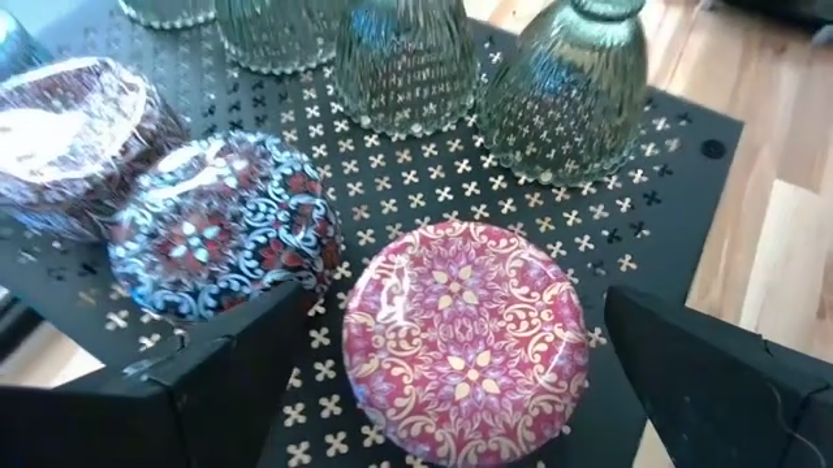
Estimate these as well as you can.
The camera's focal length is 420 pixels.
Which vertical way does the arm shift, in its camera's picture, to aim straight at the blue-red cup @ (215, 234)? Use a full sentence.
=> In the camera picture, the jaws need to travel toward the blue-red cup @ (215, 234) by going up.
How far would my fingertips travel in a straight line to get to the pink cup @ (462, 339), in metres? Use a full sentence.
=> From the end effector fingertips to the pink cup @ (462, 339) it is 0.012 m.
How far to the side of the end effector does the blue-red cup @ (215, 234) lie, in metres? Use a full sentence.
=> The arm's lateral step to align the jaws with the blue-red cup @ (215, 234) is 0.063 m to the left.
